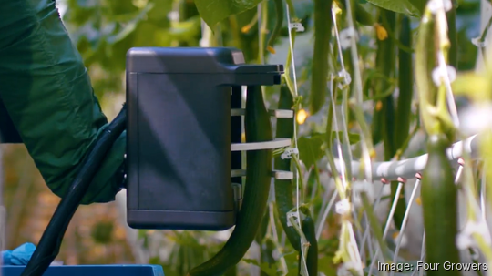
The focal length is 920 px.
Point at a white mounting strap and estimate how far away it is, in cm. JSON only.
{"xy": [271, 111], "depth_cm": 165.8}
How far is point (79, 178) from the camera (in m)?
1.622
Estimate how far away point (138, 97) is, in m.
1.580
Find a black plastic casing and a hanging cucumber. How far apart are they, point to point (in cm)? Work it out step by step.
Black plastic casing: at (185, 135), depth ≈ 156.5 cm
Hanging cucumber: at (284, 165), depth ≈ 181.0 cm
Offset in the image plane ≈ 18.8 cm
Depth offset = 181.0 − 156.5 = 24.5 cm
Straight-line distance = √(offset in the image plane² + depth offset²) = √(18.8² + 24.5²) = 30.9 cm
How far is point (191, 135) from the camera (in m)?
1.562
